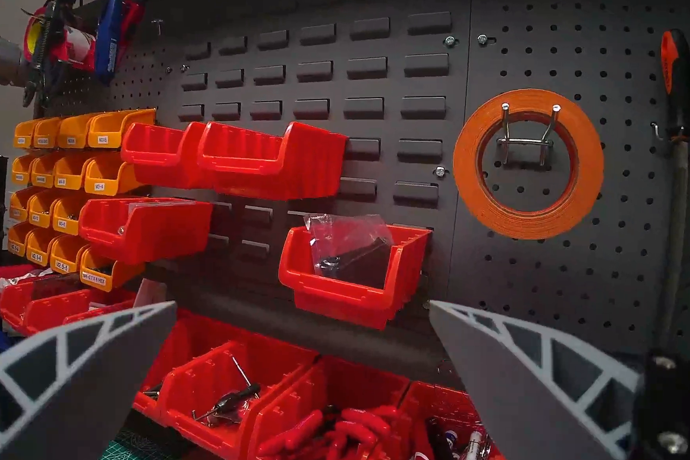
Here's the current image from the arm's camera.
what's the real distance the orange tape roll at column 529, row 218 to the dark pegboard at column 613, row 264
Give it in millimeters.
about 152 millimeters
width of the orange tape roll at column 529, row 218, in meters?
about 0.113 meters
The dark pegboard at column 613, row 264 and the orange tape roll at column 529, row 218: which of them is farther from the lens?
the dark pegboard
